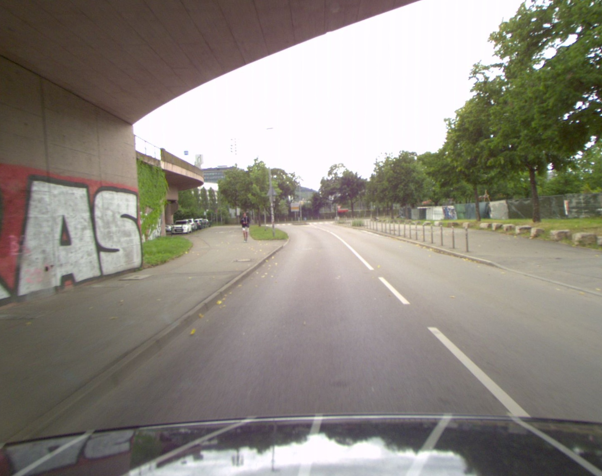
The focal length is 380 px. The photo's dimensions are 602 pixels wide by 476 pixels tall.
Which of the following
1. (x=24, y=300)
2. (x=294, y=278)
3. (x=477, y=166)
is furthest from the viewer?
(x=477, y=166)

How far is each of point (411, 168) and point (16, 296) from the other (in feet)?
159

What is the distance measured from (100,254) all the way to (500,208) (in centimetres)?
3392

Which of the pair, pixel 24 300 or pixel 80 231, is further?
pixel 80 231

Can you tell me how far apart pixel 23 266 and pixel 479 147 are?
2108cm

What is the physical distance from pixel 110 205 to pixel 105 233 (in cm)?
77

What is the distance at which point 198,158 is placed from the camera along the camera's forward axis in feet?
178

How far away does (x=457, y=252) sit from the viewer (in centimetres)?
1443

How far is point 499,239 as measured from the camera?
18063mm

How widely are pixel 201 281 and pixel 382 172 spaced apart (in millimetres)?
51658

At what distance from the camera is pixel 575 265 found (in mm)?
10109

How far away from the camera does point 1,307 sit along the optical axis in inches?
270

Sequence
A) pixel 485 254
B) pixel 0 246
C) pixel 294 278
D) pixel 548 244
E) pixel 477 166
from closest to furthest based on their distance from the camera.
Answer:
1. pixel 0 246
2. pixel 294 278
3. pixel 485 254
4. pixel 548 244
5. pixel 477 166

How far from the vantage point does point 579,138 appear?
15931 millimetres

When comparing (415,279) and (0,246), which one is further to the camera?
(415,279)

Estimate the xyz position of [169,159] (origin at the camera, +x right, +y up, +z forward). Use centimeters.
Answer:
(-1048, 637, 3117)

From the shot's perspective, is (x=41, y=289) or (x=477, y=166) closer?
(x=41, y=289)

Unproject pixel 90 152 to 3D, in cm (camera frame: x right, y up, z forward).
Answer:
(-515, 211, 960)

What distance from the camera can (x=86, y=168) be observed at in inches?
372

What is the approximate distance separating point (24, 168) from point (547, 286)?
10.9 meters

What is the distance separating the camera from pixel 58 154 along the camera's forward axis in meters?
8.45

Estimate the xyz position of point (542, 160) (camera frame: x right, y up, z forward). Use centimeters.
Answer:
(1283, 413, 1943)

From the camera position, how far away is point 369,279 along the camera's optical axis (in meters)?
9.87
